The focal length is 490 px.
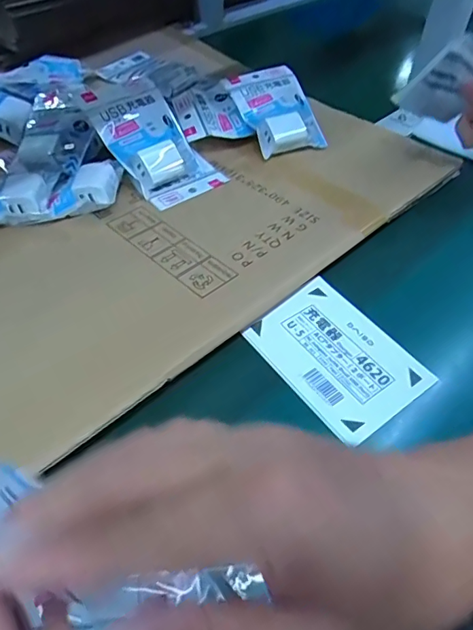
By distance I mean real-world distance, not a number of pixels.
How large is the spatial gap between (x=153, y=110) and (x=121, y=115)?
3.7 centimetres

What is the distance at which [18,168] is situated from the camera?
1.792 ft

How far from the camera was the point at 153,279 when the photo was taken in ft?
1.692

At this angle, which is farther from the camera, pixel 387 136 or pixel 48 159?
pixel 387 136

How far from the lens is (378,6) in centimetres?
152.1

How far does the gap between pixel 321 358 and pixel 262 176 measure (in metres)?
0.255

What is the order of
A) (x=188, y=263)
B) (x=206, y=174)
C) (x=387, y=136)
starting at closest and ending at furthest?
(x=188, y=263) → (x=206, y=174) → (x=387, y=136)

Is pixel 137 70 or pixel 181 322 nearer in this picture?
pixel 181 322

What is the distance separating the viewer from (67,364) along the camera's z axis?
1.625 ft

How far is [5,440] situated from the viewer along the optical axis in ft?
1.472

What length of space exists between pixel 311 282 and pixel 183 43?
1.887 ft

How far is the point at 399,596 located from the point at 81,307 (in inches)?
17.19

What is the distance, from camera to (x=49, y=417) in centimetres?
47.5

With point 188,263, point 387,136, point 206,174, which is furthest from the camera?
point 387,136

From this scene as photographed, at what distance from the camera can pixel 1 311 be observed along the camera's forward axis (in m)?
0.476

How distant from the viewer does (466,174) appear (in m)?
0.616

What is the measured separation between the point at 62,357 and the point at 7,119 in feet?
1.019

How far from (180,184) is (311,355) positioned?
0.264 meters

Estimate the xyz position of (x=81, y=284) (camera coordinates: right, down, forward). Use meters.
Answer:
(-0.163, -0.032, 0.508)

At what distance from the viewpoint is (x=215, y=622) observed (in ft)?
0.429

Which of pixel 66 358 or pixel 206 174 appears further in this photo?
pixel 206 174

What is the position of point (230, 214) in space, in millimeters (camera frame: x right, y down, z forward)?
(-7, -106, 512)

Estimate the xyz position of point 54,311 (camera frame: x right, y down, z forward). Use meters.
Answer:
(-0.186, -0.003, 0.498)
